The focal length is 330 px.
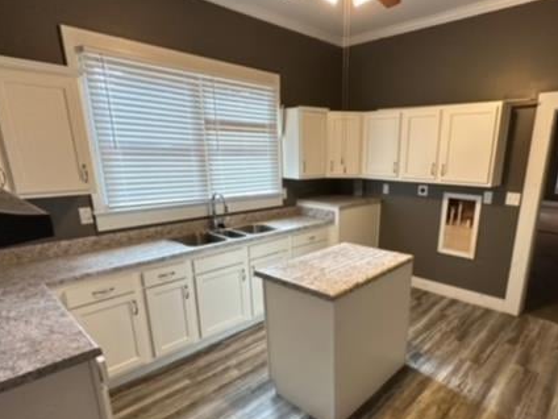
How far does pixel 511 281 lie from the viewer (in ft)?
9.77

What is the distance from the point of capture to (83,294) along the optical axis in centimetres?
219

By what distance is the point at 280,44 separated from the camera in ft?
12.2

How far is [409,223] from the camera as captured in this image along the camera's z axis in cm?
382

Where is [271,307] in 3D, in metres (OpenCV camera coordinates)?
(-0.03, 0.63, 2.05)

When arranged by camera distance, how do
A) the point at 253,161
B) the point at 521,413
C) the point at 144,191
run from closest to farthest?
the point at 521,413
the point at 144,191
the point at 253,161

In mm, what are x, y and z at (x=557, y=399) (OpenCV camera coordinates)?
(1894, 1290, 1839)

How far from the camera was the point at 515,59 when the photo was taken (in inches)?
114

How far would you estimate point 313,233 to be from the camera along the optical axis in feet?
11.5

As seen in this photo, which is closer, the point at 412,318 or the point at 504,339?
the point at 504,339

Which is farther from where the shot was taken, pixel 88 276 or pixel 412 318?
pixel 412 318

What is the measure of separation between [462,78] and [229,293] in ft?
10.2

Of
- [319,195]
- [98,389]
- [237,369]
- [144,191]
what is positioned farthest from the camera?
[319,195]

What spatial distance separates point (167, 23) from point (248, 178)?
1.42 meters

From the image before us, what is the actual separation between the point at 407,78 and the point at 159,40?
2.51m

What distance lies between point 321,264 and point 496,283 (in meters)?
2.30

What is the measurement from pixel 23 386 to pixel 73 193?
1.42 metres

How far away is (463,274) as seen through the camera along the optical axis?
337 centimetres

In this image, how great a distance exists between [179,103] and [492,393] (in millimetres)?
3341

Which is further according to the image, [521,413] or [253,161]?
[253,161]

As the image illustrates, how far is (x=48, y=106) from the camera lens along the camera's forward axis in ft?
7.53

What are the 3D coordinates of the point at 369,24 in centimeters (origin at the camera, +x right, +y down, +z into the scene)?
(103, -200, 374)

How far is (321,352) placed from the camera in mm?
1795
